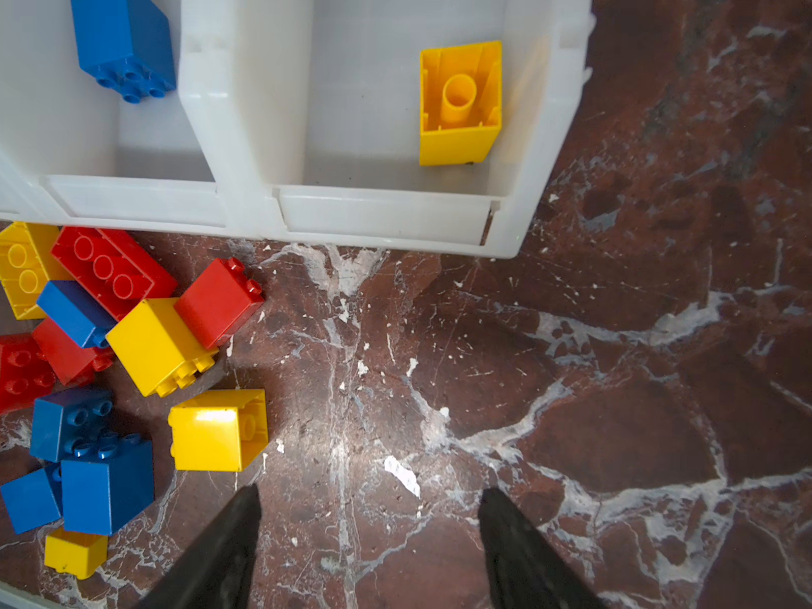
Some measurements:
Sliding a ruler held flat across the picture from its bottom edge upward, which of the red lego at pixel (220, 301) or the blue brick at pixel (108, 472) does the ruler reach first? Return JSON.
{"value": "the blue brick"}
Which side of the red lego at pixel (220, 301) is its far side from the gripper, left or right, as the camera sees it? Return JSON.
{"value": "left"}
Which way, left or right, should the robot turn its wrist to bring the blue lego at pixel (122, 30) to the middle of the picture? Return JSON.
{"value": "left"}
